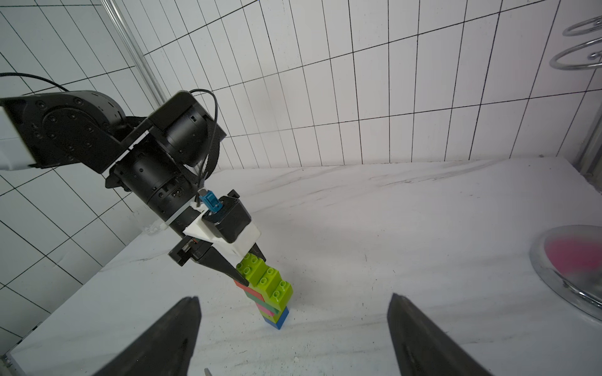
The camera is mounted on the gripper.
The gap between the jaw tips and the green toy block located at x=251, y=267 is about 0.21m.
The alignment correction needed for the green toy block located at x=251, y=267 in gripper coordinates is 0.06m to the left and 0.14m down.
